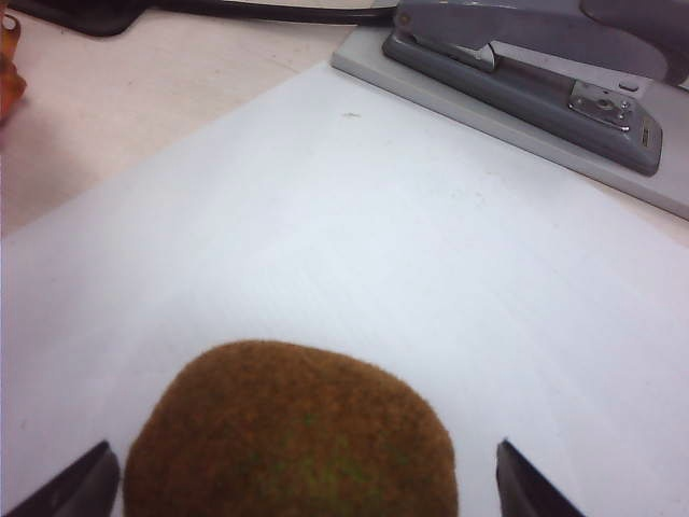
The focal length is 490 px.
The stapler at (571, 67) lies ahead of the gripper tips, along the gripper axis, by 15.8 centimetres.
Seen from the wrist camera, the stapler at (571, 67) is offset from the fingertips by 9.8 centimetres right.
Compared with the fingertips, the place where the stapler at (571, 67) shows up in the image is higher.
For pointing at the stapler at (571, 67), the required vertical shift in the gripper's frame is up.
